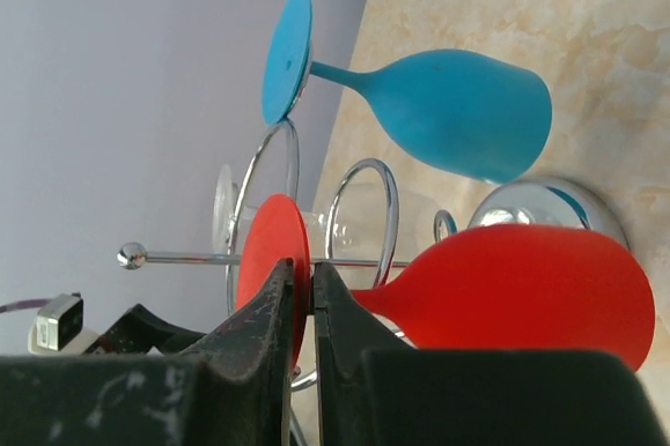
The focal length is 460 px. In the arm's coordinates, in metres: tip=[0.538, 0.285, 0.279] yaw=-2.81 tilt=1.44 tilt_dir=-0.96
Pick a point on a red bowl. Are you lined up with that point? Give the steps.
Red bowl: pixel (529, 294)
Spot straight below the gripper: (407, 273)
Error right in the picture ≈ 0.024 m
Error up in the picture ≈ -0.009 m
Picture right, in the arm's axes = (cos(yaw), sin(yaw)) = (cos(-2.81), sin(-2.81)) = (-0.946, -0.326)
Picture up, in the arm's axes = (-sin(yaw), cos(yaw)) = (0.326, -0.946)
Move = error right × picture right + error up × picture up = 0.024 × (-0.946, -0.326) + (-0.009) × (0.326, -0.946) = (-0.026, 0.001) m
New position = tip + move = (0.538, 0.285) + (-0.026, 0.001) = (0.512, 0.286) m
Length of the move = √((-0.026)² + 0.001²) = 0.026 m
Lined up (within 0.02 m)? 0.026 ≥ 0.02, so no
